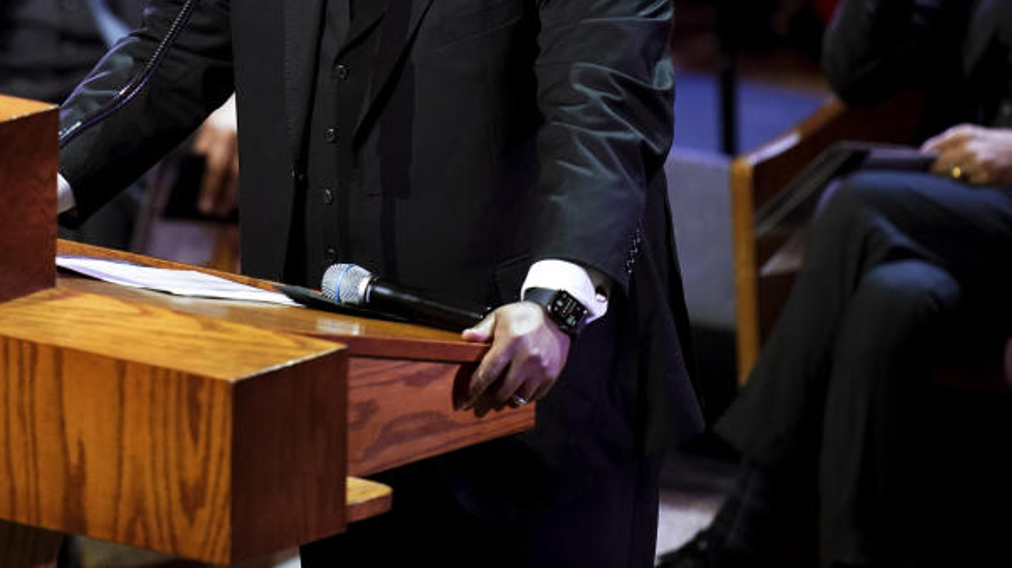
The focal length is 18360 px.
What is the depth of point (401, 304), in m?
18.75
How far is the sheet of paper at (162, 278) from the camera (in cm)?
1864.8
